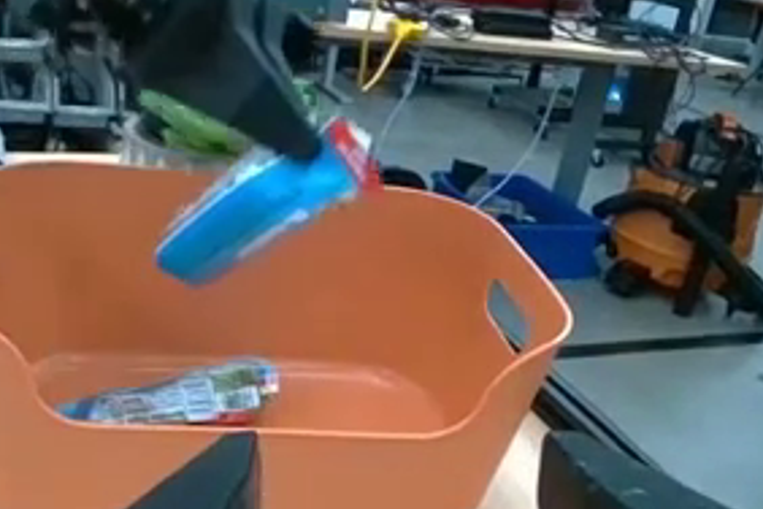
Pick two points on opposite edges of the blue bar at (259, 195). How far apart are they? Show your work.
Physical size ≈ 3.4 cm
Endpoints: (240, 160), (281, 233)
Size in the image = √((281 - 240)² + (233 - 160)²) = 84 px
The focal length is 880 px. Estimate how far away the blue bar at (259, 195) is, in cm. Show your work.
Distance from the camera = focal length · physical size / size in the image = 880 · 3.4 / 84 = 35.6 cm
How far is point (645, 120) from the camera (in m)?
3.76
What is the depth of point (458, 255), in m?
0.50
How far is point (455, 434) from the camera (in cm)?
36.5
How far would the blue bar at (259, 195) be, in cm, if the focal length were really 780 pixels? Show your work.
Distance from the camera = focal length · physical size / size in the image = 780 · 3.4 / 84 = 31.6 cm
